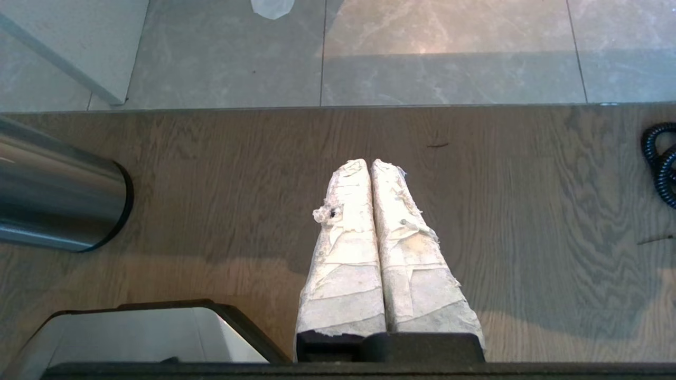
What's the camera depth reading for the bin located at [57, 203]?
about 0.631 m
How far does the spot at pixel [556, 254] lie from the point of view of this shot?
about 0.703 m
depth from camera for the spot at pixel [83, 198]
about 0.680 m
What's the straight distance from the spot at pixel [70, 337] over to the bin located at [57, 203]?
about 0.280 m
Tell me how far into the scene the spot at pixel [465, 121] sits, measured from the camera.
about 0.795 m
How far into the scene is the spot at pixel [576, 43], counting from the camera?
about 0.830 m
Which one is less deep in the scene, the spot at pixel [70, 337] or the spot at pixel [194, 297]?
the spot at pixel [70, 337]
